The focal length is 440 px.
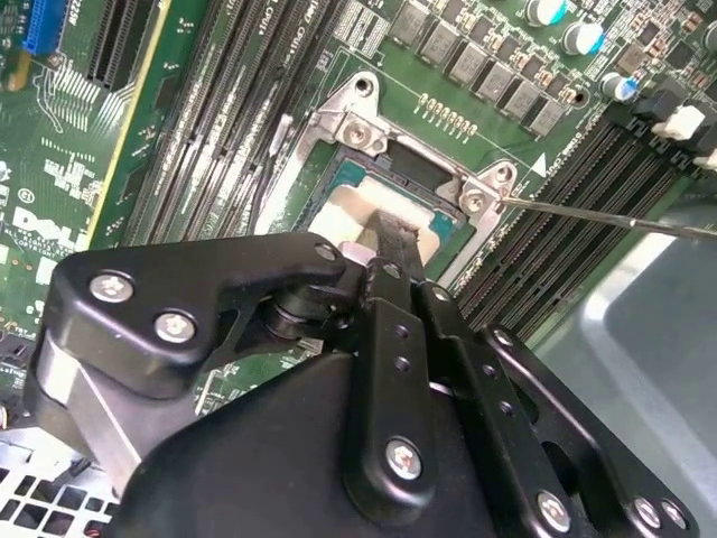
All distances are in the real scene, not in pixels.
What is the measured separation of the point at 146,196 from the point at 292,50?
70 mm

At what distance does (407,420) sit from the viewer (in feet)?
0.23

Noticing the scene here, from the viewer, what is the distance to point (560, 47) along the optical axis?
0.13 m

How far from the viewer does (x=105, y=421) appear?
0.210ft

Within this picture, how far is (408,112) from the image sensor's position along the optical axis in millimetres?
143

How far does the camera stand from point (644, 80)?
139 millimetres

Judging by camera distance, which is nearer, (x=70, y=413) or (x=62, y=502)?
(x=70, y=413)

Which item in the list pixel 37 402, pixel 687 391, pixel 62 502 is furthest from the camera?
pixel 62 502

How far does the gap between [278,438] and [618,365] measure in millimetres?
143

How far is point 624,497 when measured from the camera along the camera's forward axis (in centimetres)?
8.1

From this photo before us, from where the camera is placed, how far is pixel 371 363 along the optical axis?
3.11 inches

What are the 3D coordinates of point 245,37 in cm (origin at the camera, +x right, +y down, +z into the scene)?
(-3.3, -6.7, 12.9)

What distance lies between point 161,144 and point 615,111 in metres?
0.15

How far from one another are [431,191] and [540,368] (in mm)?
70

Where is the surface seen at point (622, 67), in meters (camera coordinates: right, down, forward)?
(0.083, -0.062, 0.137)

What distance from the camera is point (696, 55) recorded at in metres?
0.14

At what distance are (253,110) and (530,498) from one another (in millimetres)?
126

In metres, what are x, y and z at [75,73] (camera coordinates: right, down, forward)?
(-0.086, -0.059, 0.134)

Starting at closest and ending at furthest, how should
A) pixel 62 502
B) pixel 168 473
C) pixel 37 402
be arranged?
pixel 168 473, pixel 37 402, pixel 62 502

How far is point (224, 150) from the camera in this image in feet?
0.48

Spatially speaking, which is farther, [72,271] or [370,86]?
[370,86]

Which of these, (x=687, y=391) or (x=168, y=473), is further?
(x=687, y=391)

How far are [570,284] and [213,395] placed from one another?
0.532ft
